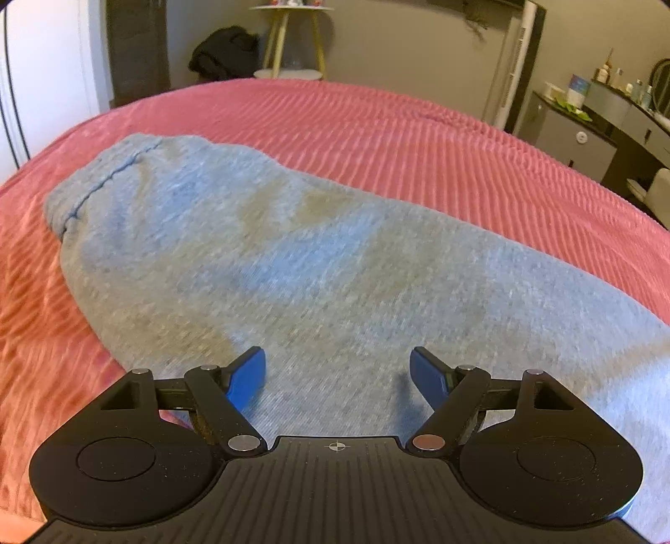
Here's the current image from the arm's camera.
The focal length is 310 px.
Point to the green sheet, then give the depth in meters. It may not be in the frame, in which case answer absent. absent
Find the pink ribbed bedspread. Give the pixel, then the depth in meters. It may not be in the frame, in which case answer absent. column 419, row 138, 0.368m
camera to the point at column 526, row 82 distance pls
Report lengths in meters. 1.072m.
